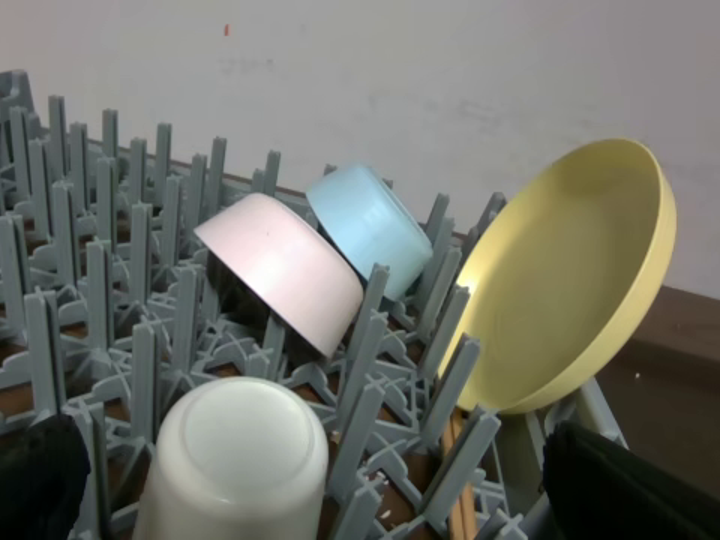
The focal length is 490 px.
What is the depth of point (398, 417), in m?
0.321
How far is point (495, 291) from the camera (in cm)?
36.3
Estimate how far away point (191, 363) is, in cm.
30.5
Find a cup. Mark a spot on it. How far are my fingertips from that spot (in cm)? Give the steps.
Where the fingertips would meet: pixel (310, 443), depth ≈ 9.5 cm
Cup: pixel (233, 459), depth ≈ 15.4 cm
Ahead = object depth − fingertip depth = 15.4 − 9.5 = 5.9 cm
Right of the fingertips ≈ -2.5 cm
Down from the fingertips ≈ 2.6 cm
Straight-line distance = √(ahead² + right² + down²) = √(5.9² + (-2.5)² + 2.6²) = 6.9 cm
